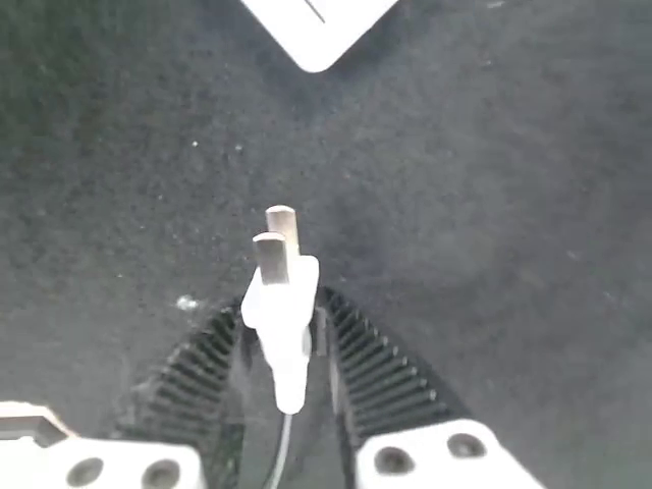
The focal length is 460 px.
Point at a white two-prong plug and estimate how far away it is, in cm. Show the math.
Location: (280, 330)
Edges: (243, 305), (312, 312)
Size in pixels = sqrt((312 - 243)^2 + (312 - 305)^2) = 69 px
True size: about 1.8 cm
Depth = focal length * true size / size in pixels = 460 * 1.8 / 69 = 12.0 cm
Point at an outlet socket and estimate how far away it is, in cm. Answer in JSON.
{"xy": [318, 29], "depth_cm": 9.2}
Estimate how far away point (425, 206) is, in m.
0.130
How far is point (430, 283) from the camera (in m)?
0.141
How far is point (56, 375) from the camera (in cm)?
15.2
